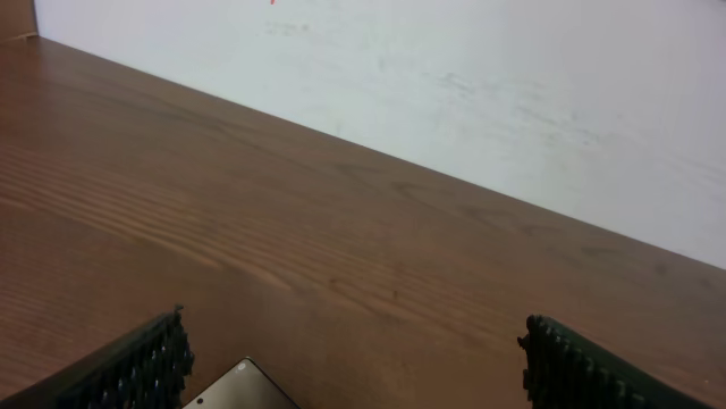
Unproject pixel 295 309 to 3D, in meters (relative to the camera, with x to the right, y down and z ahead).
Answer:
(-0.058, 0.085, 0.300)

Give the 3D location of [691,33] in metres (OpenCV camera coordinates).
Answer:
(0.446, -0.235, 0.501)

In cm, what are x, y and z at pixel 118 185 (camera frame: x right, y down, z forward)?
(-23.8, -1.9, 35.2)

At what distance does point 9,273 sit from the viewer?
0.812ft

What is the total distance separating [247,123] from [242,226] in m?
0.247

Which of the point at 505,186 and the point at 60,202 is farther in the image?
the point at 505,186

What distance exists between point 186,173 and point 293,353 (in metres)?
0.245

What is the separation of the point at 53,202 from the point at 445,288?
36.6 centimetres

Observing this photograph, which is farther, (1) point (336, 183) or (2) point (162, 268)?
(1) point (336, 183)

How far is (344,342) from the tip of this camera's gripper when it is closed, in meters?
0.208

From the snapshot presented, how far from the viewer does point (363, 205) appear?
0.467 m

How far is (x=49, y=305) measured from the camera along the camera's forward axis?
0.784 ft

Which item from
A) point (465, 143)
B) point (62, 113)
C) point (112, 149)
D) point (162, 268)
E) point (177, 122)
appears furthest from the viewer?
point (465, 143)

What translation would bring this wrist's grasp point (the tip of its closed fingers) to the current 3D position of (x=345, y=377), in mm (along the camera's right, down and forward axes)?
(-14, 90, 169)

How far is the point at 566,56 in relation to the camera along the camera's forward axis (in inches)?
20.79

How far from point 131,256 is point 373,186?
12.01 inches

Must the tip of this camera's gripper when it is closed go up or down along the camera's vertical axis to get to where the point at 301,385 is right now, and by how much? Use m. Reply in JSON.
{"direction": "down", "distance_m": 0.089}

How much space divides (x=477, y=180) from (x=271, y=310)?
1.496 feet

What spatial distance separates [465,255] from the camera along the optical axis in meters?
0.448

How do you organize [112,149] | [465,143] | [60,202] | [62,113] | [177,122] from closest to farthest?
[60,202], [112,149], [62,113], [177,122], [465,143]

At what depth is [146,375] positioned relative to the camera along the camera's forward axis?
7.6 centimetres

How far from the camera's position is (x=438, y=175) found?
0.620 meters

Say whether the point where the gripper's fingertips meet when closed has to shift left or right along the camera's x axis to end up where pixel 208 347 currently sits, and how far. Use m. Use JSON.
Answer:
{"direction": "left", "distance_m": 0.107}

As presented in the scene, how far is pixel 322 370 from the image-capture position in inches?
10.35

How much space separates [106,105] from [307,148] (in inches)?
10.36

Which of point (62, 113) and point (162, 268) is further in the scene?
point (62, 113)

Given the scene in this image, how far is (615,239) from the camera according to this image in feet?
2.104
